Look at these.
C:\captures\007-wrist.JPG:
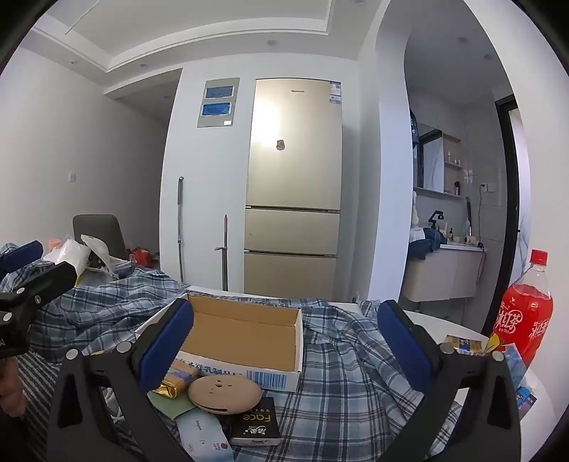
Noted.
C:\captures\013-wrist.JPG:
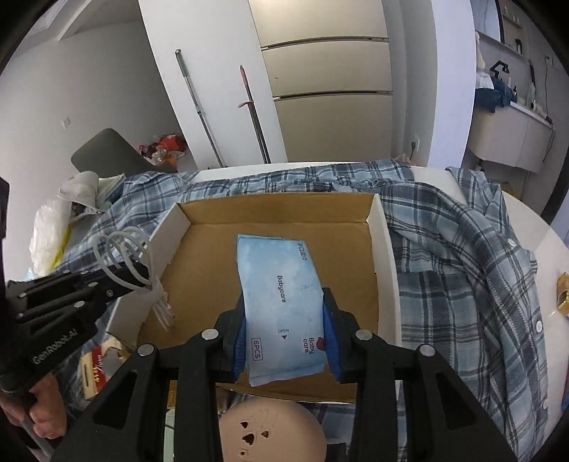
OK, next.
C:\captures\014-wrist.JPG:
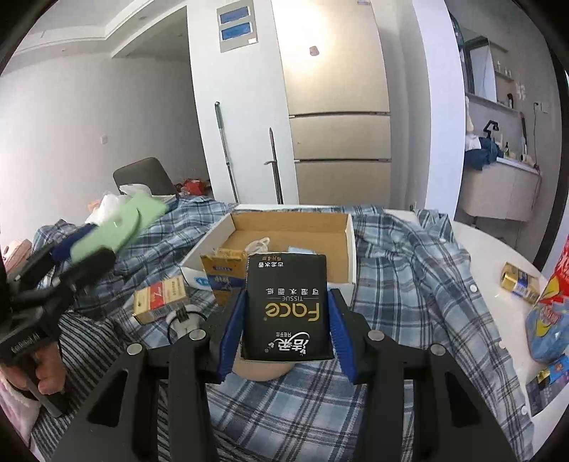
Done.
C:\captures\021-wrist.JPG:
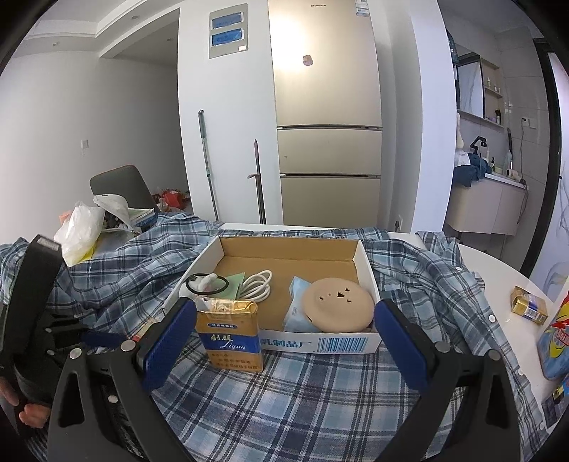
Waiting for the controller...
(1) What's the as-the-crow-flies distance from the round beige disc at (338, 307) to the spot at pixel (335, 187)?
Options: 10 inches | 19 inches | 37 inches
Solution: 37 inches
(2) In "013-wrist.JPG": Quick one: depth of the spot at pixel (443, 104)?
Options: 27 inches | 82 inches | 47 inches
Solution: 27 inches
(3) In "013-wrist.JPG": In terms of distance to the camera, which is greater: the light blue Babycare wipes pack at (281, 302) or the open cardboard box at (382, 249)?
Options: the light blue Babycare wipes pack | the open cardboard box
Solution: the open cardboard box
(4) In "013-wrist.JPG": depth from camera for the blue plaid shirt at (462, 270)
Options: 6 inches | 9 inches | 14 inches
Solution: 6 inches
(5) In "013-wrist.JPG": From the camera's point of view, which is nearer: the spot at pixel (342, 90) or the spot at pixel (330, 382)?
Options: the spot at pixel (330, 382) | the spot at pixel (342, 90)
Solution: the spot at pixel (330, 382)
